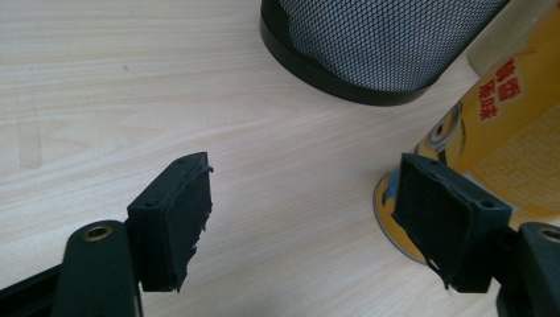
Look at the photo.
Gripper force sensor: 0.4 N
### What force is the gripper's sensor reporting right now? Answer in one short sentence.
The gripper force sensor reads 0.4 N.

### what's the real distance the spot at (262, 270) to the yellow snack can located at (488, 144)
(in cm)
12.2

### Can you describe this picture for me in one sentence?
Two black gripper fingers reach over a pale wood-grain surface, with a yellow can bearing red characters on the right and a dark mesh container at the top.

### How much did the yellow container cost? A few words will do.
Can't tell from the photo.

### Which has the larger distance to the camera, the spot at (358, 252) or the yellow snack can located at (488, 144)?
spot at (358, 252)

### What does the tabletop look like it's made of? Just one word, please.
Wood

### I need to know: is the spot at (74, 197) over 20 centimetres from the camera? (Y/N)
N

